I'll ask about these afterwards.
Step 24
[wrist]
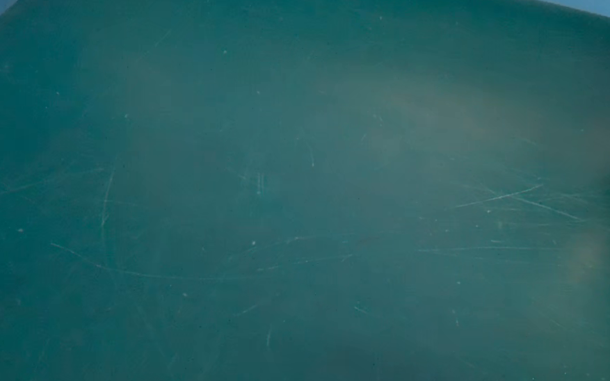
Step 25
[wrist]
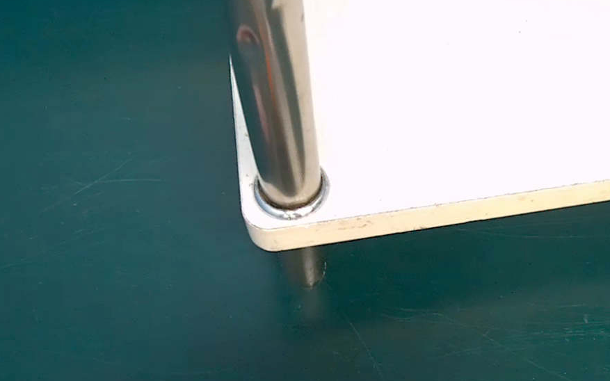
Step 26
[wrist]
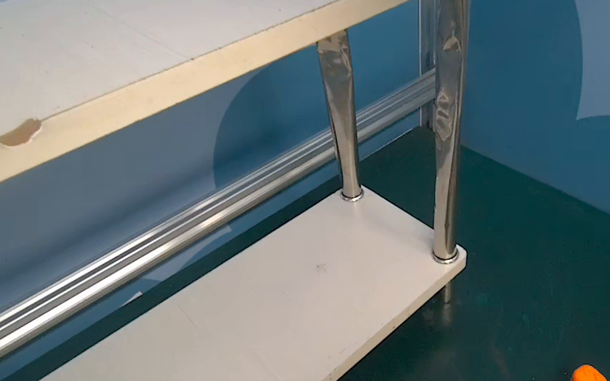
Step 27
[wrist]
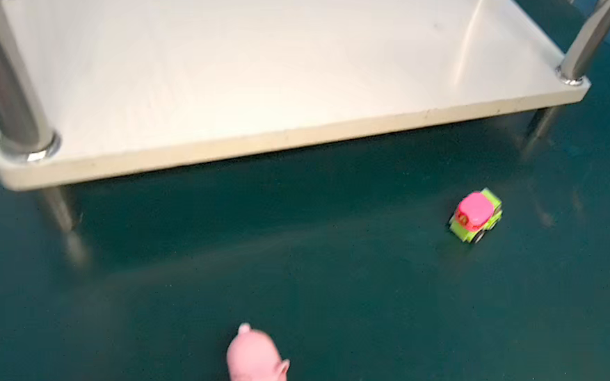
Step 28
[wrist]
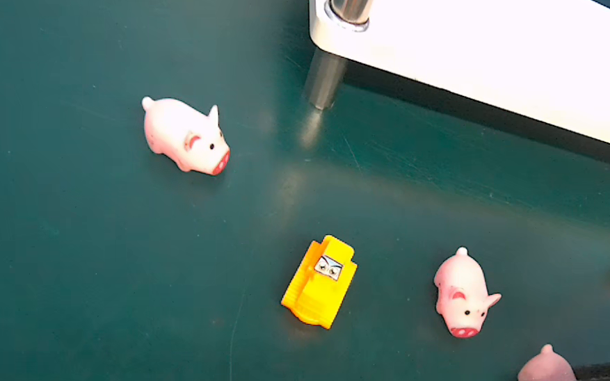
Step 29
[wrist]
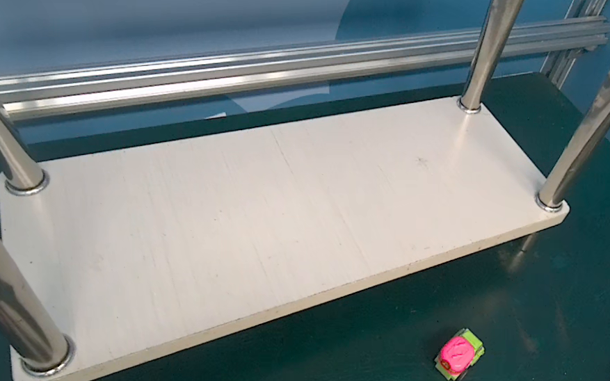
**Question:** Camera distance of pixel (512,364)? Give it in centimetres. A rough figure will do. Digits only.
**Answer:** 41

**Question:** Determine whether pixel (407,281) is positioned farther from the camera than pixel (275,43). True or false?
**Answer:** false

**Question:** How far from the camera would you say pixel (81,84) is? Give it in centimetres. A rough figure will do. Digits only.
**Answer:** 49

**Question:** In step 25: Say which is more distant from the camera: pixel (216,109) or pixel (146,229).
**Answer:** pixel (216,109)

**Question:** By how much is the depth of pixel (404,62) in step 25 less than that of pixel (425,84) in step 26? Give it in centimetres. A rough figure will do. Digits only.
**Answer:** 50

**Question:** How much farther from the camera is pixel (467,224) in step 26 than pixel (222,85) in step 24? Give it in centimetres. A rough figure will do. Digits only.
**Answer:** 34

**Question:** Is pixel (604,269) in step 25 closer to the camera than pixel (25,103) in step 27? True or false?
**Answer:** true

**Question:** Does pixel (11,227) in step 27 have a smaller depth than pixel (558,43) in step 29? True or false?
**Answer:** true

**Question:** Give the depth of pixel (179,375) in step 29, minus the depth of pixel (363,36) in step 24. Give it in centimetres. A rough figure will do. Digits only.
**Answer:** 7

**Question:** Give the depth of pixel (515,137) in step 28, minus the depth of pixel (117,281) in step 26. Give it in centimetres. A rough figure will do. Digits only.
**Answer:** -14

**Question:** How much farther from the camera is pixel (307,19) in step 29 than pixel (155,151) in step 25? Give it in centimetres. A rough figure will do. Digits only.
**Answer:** 28

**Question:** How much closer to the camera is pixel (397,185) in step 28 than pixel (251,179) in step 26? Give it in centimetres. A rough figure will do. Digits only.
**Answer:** 29

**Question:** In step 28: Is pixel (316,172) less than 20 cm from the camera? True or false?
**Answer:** false

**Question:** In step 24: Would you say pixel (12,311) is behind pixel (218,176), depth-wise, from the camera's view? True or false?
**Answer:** false

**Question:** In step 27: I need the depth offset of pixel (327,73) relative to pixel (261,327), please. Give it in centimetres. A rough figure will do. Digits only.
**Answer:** 8

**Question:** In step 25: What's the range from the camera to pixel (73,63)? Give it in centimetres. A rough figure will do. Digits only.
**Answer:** 35

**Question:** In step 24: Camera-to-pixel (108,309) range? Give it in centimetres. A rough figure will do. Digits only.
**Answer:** 19

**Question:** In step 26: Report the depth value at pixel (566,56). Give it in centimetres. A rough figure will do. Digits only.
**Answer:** 61

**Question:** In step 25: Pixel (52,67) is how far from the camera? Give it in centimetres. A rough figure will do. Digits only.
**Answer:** 35

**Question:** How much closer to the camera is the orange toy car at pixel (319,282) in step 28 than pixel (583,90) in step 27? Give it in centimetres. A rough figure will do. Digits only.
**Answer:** 21

